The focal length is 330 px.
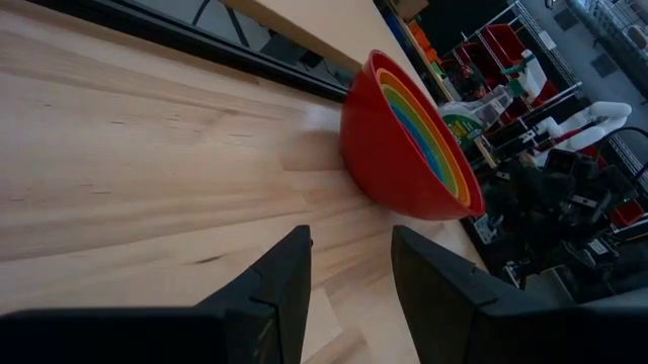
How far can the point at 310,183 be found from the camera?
36.1 centimetres

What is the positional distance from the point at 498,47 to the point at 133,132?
176.72 inches

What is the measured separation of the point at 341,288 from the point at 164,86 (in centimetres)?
23.8

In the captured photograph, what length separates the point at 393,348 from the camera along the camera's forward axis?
0.32 meters

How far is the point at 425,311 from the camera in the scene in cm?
7.9

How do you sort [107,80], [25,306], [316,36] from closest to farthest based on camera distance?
[25,306] < [107,80] < [316,36]

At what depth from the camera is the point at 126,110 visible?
23.2 cm

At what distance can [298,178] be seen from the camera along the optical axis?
0.35 m

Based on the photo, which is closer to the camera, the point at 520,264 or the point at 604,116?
the point at 520,264

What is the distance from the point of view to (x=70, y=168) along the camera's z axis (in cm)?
18.6

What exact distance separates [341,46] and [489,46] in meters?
3.95

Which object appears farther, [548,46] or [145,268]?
[548,46]

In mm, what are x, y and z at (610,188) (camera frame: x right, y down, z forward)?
(466, 6, 532)

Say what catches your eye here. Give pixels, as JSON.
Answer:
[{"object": "bowls", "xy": [411, 137]}]

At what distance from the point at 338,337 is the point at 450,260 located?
8.92 inches

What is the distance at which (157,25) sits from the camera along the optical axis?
279 millimetres

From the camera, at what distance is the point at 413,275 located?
0.280 ft

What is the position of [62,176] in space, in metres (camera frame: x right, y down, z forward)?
(-0.147, -0.005, 0.180)
